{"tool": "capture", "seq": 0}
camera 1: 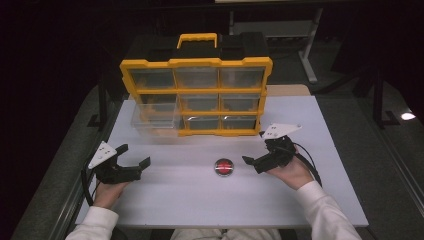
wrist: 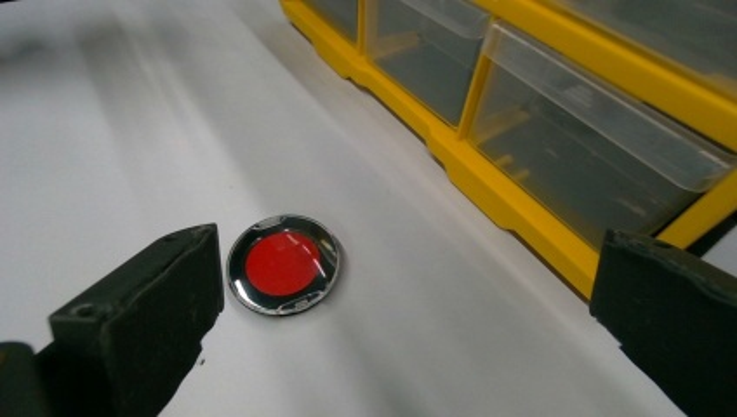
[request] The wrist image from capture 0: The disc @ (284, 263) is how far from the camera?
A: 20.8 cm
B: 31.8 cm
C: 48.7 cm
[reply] A
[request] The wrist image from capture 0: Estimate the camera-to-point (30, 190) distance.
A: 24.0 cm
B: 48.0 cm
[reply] A
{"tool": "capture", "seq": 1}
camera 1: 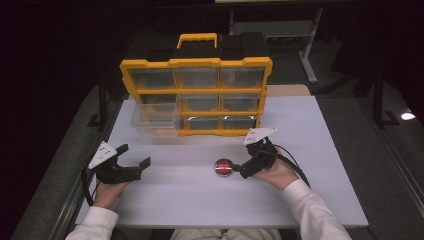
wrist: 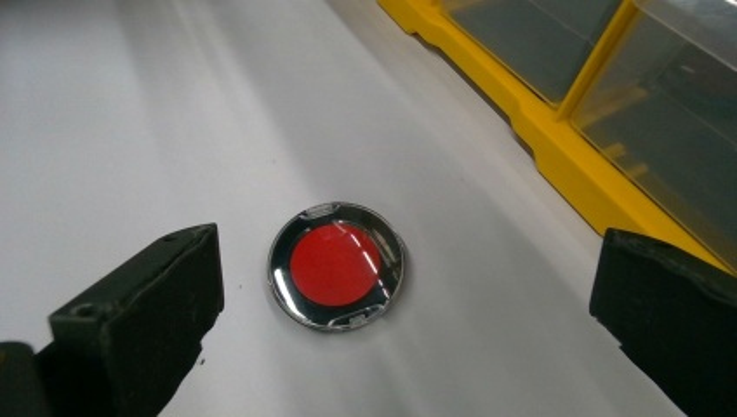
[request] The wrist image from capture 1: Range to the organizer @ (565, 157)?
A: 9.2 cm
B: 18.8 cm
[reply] B
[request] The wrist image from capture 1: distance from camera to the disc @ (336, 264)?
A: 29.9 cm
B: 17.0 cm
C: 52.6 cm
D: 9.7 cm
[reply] B
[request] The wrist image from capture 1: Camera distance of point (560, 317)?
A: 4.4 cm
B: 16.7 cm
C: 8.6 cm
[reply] B
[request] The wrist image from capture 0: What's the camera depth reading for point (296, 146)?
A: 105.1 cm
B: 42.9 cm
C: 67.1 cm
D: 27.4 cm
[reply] D
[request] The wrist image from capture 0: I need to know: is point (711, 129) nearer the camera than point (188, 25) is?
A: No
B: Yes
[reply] B
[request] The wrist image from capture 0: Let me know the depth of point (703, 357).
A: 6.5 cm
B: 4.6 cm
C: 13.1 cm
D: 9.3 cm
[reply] A
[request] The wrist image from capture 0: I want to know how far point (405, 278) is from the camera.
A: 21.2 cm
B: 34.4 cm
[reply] A
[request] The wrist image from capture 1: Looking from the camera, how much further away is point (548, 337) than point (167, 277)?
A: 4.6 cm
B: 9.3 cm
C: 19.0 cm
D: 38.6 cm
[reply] B
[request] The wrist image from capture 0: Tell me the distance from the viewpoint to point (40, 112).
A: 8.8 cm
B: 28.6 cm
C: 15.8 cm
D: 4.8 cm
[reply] B
